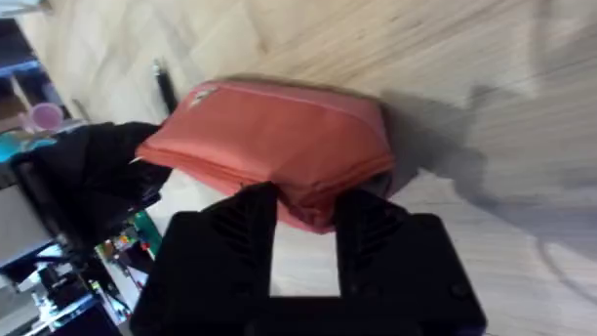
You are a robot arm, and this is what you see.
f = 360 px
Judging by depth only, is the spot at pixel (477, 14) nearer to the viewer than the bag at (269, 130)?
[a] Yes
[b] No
[a]
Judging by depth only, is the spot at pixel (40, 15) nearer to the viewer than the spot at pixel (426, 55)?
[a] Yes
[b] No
[b]
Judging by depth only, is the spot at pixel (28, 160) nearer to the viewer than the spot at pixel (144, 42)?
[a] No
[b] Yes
[b]
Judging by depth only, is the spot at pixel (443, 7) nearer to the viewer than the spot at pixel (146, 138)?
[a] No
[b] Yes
[b]
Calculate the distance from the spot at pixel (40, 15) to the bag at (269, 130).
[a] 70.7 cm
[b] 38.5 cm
[a]
